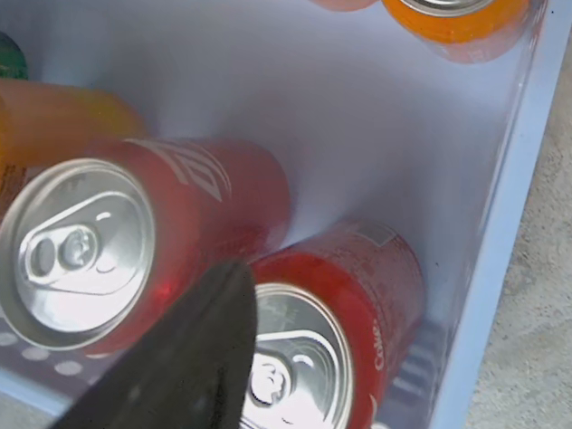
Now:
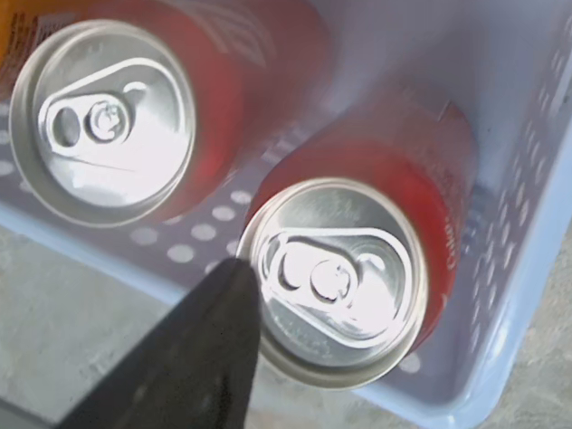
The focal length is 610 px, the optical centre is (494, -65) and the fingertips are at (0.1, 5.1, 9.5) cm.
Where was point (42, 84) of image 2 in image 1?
[27, 219]
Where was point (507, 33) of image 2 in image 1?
[447, 168]
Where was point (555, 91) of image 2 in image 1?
[483, 212]
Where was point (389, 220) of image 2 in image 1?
[322, 323]
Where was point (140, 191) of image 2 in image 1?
[101, 316]
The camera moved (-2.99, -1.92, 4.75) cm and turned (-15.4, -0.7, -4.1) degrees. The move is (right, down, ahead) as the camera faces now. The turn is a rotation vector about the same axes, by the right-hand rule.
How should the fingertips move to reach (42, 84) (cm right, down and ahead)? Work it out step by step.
In image 1: (27, 219)
Lens distortion: small, but non-square pixels can throw off triangulation
Depth by eye: about 17.4 cm
Right of the camera: about -12.9 cm
Down from the camera: about 3.9 cm
From the fingertips = (right, down, depth) - fingertips = (-12.9, 3.9, 17.4) - (0.1, 5.1, 9.5) = (-13.0, -1.2, 7.9) cm
If I closed now, would that point be between the fingertips? no
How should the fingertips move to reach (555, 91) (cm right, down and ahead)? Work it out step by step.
In image 1: (483, 212)
Lens distortion: small
Corrected for the turn = (483, 212) rotated by (15.4, 0.7, 4.1) degrees = (478, 31)
Shift in x = 478 - 555 = -77 px
Pixels from centre = 478 - 494 = -16 px
Depth = (focal length * move right - pixels from centre * move ahead) / shift = (610 * (-2.99) - (-16) * 4.75) / (-77) = (-1823.9 - (-76)) / (-77) = -1747.9 / (-77) = 22.7 cm
Right of the camera: about 2.3 cm
Down from the camera: about 5.4 cm
From the fingertips = (right, down, depth) - fingertips = (2.3, 5.4, 22.7) - (0.1, 5.1, 9.5) = (2.2, 0.3, 13.2) cm
If I closed now, would that point be between the fingertips? no
